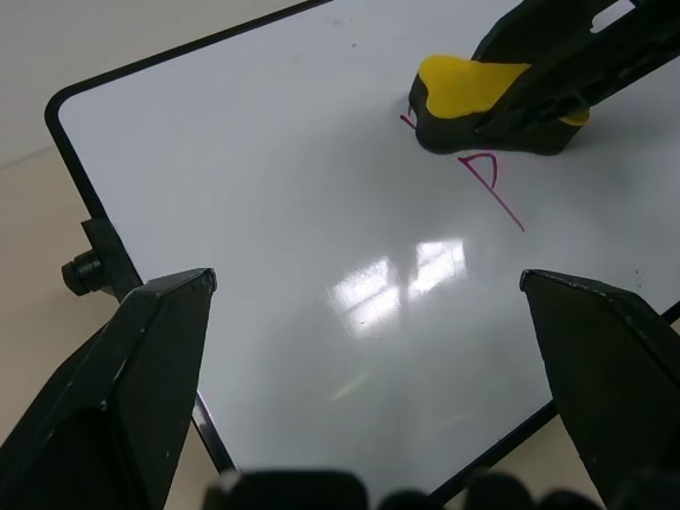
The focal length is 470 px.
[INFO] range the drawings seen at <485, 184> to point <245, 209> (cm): 9.8
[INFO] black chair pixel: no black chair in view
